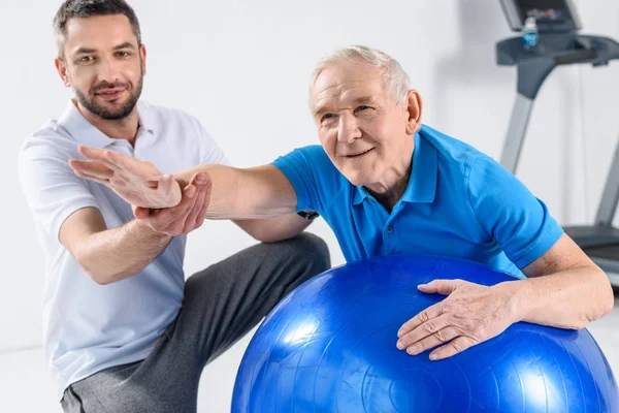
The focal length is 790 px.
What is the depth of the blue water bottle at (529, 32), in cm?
384.8
